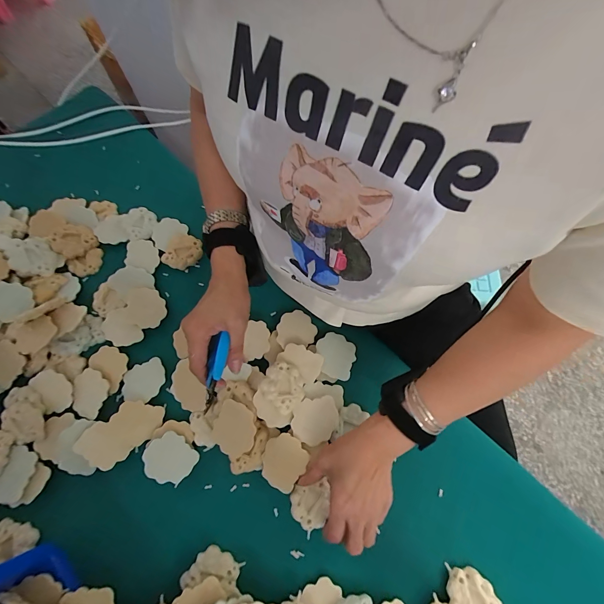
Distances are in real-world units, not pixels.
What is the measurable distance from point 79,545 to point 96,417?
145 millimetres

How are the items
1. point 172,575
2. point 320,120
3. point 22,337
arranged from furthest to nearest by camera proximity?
point 22,337, point 172,575, point 320,120

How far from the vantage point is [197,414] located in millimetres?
422

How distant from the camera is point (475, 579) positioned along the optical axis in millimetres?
362

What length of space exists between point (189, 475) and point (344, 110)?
1.428 feet

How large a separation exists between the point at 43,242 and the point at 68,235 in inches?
1.31

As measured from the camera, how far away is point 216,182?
35.2cm

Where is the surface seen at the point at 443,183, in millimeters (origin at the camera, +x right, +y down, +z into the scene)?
(73, -61, 162)

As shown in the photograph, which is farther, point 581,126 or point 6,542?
point 6,542

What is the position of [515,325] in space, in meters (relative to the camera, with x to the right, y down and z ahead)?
(0.195, 0.021, 0.285)

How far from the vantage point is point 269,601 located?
36.0 cm

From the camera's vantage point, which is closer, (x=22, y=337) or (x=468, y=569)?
(x=468, y=569)

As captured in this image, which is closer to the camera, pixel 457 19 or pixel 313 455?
pixel 457 19

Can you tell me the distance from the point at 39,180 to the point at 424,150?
0.705 m

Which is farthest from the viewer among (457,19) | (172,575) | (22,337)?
(22,337)

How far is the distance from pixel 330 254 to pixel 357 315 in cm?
16.7

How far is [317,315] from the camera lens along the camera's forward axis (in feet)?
1.344

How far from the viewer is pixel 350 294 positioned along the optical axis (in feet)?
0.941

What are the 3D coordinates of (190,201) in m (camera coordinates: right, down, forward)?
(-0.199, -0.180, 0.556)

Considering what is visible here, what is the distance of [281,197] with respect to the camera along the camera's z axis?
0.217m

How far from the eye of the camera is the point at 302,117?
17.7 centimetres

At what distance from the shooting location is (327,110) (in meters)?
0.169

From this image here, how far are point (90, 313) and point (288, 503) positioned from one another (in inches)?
15.53
